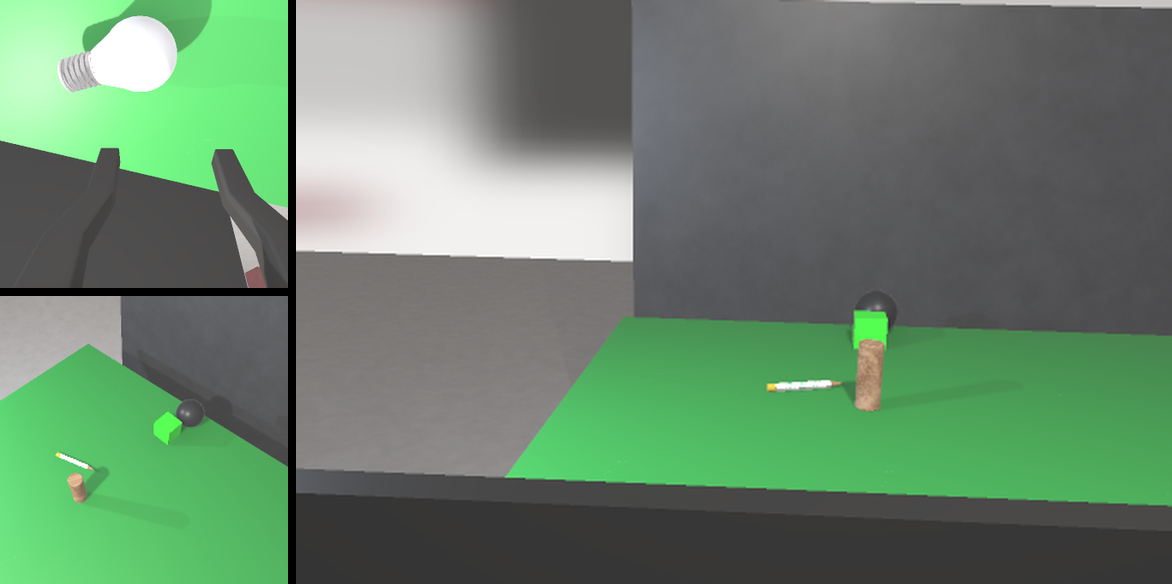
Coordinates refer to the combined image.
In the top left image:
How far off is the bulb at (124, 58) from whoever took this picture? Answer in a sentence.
The distance between the lens and the bulb at (124, 58) is 12.7cm.

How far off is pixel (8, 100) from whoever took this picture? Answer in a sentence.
The distance between the lens and pixel (8, 100) is 21.4cm.

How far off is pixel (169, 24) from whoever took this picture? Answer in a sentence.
The distance between the lens and pixel (169, 24) is 15.4cm.

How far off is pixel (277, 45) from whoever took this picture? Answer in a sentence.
The distance between the lens and pixel (277, 45) is 16.1cm.

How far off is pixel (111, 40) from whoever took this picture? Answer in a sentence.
The distance between the lens and pixel (111, 40) is 12.9cm.

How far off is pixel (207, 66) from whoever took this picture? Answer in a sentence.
The distance between the lens and pixel (207, 66) is 17.7cm.

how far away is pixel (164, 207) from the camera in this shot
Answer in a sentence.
Relative to the camera, pixel (164, 207) sits at a depth of 58.5cm.

